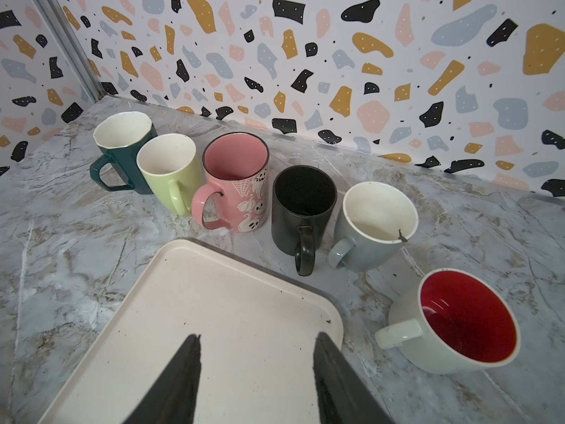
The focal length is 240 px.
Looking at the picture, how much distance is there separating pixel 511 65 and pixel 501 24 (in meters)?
0.057

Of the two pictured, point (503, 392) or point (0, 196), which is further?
point (0, 196)

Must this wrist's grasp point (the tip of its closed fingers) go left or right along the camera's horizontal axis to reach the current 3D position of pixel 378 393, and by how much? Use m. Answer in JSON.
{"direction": "right", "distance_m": 0.113}

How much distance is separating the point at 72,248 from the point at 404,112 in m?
0.593

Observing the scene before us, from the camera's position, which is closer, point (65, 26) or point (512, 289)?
point (512, 289)

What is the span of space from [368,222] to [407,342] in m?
0.133

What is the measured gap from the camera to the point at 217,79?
496 millimetres

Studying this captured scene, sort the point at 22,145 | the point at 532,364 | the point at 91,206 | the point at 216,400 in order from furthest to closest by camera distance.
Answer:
1. the point at 22,145
2. the point at 91,206
3. the point at 532,364
4. the point at 216,400

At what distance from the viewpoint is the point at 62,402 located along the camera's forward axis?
0.235m

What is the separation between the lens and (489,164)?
46.9 centimetres

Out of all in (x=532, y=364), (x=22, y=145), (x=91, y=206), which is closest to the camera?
(x=532, y=364)

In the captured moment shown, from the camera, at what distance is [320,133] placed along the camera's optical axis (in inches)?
20.54

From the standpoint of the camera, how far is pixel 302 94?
47.2 cm

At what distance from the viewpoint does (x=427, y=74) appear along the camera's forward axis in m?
0.395

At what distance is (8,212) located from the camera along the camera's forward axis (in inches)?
14.46

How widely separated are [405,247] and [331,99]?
0.916ft

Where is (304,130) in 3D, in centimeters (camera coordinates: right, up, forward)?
(4.4, 16.8, 52.7)

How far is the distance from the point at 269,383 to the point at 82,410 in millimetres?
203

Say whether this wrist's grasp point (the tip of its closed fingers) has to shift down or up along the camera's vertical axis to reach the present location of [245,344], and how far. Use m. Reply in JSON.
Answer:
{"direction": "down", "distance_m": 0.099}

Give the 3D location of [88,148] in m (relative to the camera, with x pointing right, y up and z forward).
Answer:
(-0.415, 0.127, 0.465)

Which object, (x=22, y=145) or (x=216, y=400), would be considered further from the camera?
(x=22, y=145)

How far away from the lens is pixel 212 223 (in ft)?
1.039

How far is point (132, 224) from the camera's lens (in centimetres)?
36.9

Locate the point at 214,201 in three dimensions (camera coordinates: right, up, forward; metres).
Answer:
(-0.092, 0.014, 0.311)

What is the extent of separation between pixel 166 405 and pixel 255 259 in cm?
29.3

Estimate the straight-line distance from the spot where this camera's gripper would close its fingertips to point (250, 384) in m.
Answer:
0.214

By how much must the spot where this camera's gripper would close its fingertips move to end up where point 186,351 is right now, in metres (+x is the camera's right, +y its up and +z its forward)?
(-0.022, 0.005, -0.015)
